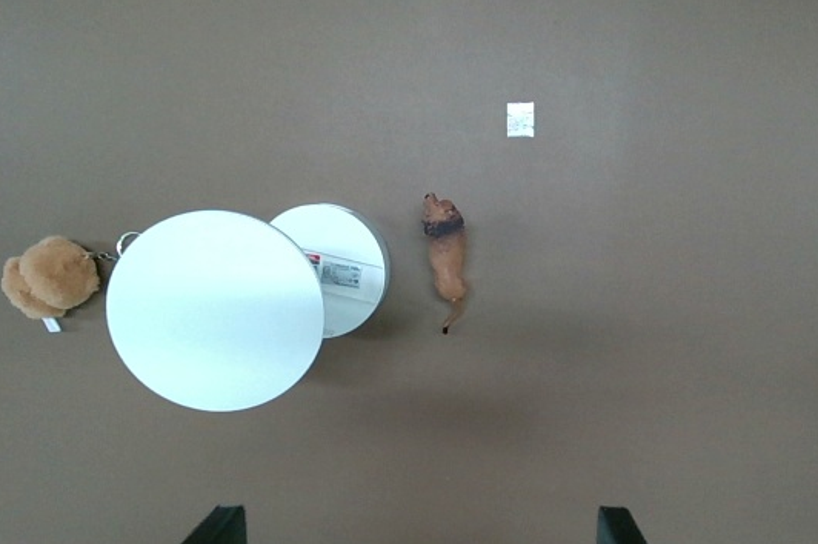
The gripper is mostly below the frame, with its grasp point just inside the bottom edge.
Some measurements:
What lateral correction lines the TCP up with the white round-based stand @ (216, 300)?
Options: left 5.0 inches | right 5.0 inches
left 5.0 inches
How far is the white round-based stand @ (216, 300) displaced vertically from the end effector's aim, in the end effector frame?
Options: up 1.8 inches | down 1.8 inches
up 1.8 inches
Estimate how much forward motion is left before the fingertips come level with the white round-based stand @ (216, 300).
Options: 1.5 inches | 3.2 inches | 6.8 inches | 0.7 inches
6.8 inches
